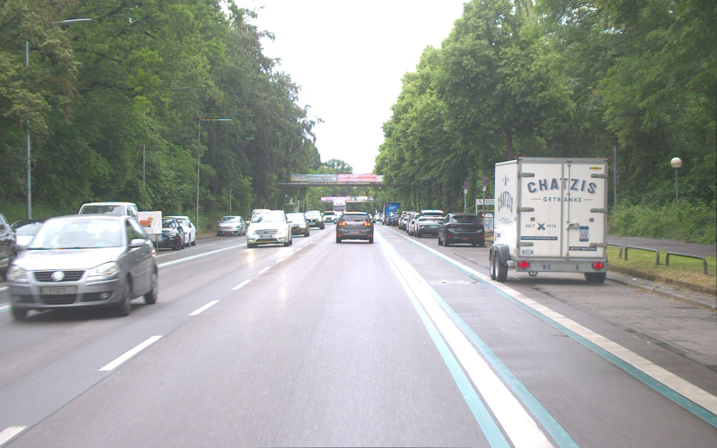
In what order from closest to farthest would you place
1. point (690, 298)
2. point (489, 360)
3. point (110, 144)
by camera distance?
point (489, 360)
point (690, 298)
point (110, 144)

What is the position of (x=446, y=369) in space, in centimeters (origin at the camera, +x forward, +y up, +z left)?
(1202, -140, -85)

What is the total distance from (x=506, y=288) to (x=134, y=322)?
32.1 feet

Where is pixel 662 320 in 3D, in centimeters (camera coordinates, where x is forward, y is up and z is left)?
(1777, -139, -425)

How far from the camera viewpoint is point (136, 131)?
6087 cm

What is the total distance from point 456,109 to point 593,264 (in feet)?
149

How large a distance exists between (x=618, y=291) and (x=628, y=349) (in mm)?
10882

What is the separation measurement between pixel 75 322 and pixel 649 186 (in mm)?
52066

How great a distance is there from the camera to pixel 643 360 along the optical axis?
42.6 ft

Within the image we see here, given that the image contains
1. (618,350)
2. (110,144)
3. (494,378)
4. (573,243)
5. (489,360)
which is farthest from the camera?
(110,144)

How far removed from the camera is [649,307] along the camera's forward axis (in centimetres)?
2018

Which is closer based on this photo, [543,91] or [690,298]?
[690,298]

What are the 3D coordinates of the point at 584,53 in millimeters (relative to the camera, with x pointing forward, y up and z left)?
(47910, 6185, -8541)

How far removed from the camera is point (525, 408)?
960 cm

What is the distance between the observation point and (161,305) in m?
20.2

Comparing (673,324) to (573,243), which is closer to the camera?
(673,324)

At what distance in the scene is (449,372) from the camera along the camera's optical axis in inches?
463

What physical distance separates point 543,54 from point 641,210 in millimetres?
7907

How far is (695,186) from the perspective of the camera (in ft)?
207

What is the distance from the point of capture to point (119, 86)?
5249cm

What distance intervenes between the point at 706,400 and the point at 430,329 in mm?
5845

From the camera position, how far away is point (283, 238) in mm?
54042

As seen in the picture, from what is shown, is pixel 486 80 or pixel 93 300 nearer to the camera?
pixel 93 300
